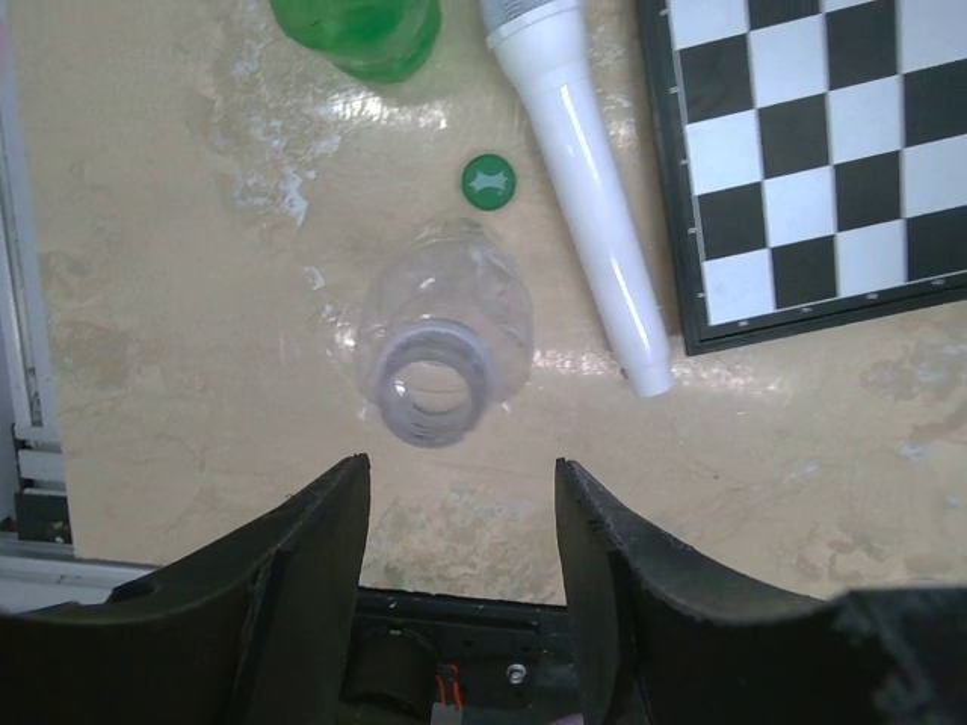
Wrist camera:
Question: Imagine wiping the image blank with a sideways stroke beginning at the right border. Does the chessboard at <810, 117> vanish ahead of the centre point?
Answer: Yes.

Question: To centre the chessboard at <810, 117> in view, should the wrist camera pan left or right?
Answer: Right.

